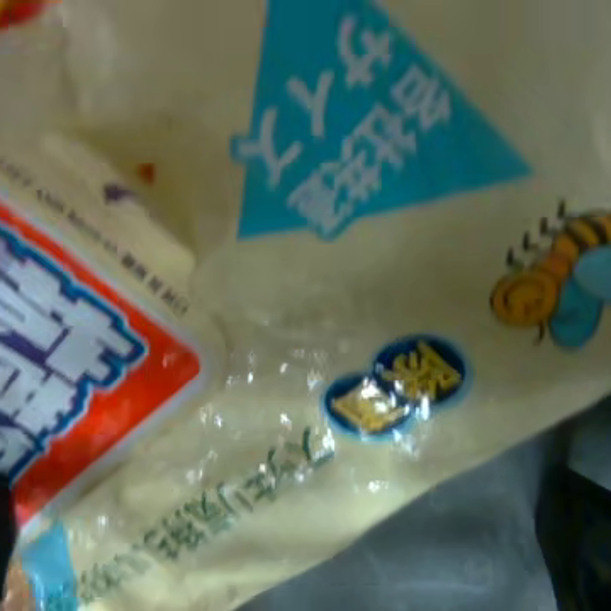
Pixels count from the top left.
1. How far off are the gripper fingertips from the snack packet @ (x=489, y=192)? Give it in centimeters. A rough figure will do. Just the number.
6
